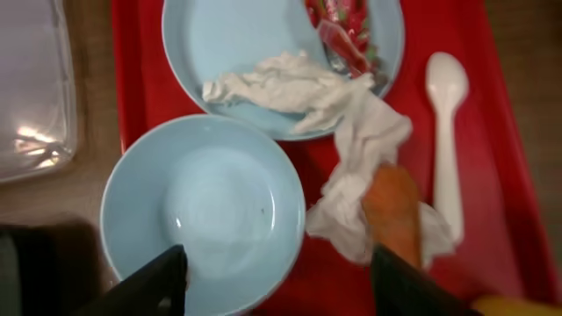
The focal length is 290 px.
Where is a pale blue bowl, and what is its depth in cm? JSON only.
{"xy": [202, 211], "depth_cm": 21.2}
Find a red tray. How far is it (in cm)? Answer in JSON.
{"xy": [492, 175], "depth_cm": 23.0}
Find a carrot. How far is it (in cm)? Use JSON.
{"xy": [391, 211], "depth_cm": 18.5}
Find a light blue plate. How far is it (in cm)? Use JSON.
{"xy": [228, 44], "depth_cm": 23.2}
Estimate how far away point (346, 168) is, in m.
0.188
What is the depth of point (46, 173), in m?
0.212
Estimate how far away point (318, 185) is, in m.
0.220
